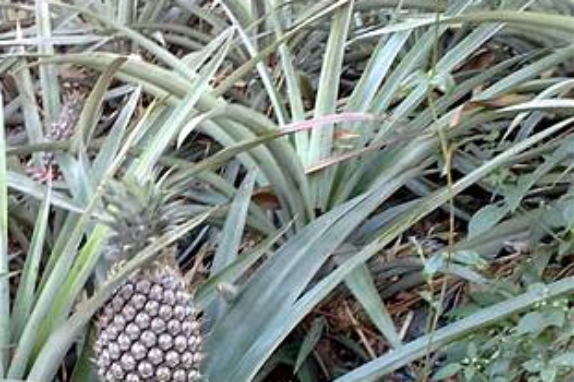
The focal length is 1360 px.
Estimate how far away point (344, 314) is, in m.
1.773
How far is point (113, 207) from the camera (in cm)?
135.9
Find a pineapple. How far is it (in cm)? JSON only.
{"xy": [148, 316], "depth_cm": 136.2}
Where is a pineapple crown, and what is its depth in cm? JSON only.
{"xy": [139, 216], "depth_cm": 135.4}
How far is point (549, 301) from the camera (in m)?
1.523
